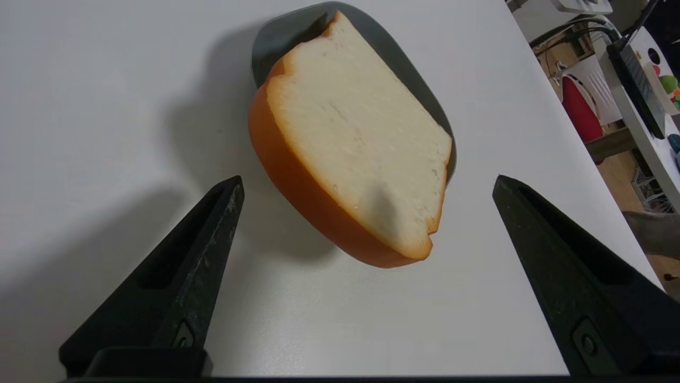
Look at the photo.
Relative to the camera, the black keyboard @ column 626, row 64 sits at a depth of 31.0 inches.
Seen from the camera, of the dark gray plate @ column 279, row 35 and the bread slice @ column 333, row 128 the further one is the dark gray plate.
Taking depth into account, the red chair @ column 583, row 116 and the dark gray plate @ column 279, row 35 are 72.2 inches apart.
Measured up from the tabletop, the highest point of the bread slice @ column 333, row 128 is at 2.0 inches.
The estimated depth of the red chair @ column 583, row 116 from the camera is 61.8 inches.
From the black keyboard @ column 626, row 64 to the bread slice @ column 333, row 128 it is 38.3 inches.
